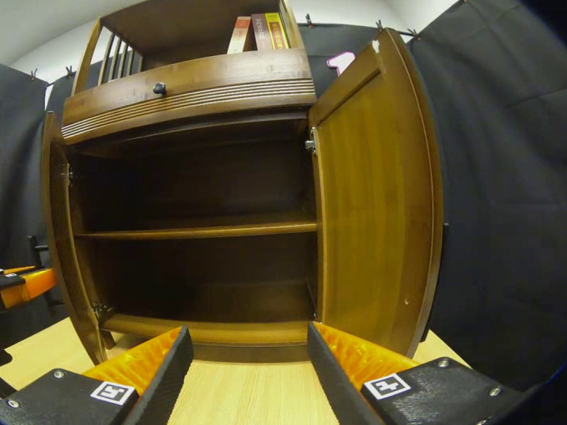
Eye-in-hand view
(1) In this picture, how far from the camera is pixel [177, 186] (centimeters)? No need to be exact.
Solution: 84
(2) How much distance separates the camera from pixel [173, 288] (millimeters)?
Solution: 836
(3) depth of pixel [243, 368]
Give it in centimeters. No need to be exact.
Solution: 51
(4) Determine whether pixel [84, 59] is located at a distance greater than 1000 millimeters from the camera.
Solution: no
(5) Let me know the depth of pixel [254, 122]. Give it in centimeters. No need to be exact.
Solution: 47
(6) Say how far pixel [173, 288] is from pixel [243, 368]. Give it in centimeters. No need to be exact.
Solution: 47
